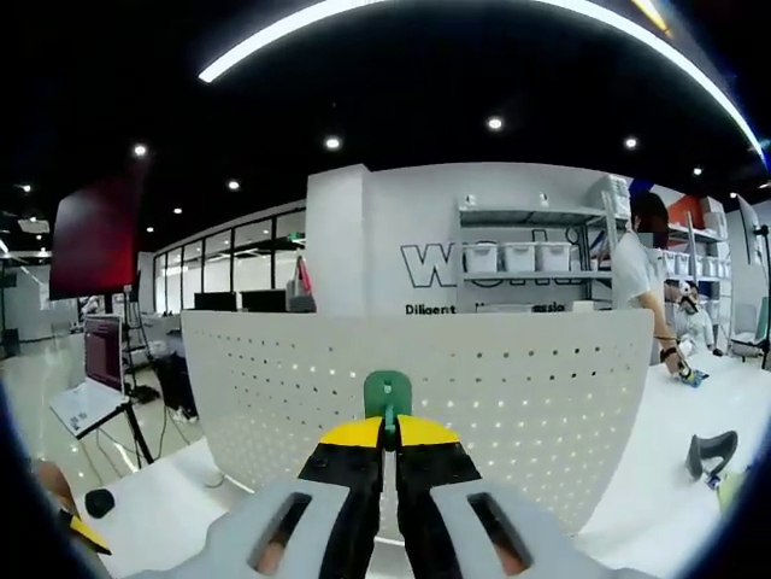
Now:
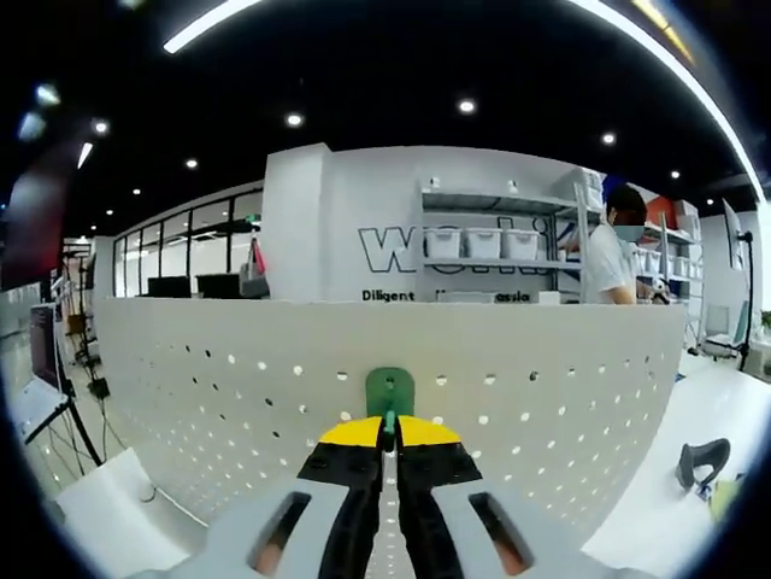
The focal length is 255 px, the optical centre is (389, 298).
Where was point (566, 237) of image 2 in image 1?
[598, 245]
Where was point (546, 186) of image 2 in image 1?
[577, 196]
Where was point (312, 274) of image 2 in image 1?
[357, 290]
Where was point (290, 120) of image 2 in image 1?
[329, 143]
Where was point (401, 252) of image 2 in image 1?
[442, 268]
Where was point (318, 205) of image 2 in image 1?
[361, 224]
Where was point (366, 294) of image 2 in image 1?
[409, 309]
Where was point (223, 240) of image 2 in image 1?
[266, 257]
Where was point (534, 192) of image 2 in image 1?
[565, 203]
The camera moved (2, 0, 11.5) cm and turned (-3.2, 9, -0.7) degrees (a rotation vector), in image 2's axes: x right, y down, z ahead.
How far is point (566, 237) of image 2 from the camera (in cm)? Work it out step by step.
Match in image 1: (598, 245)
Lens distortion: too large to triangulate
Depth by eye ≈ 222.0 cm
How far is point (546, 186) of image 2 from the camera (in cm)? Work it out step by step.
Match in image 1: (577, 196)
Lens distortion: too large to triangulate
Depth by eye ≈ 228.6 cm
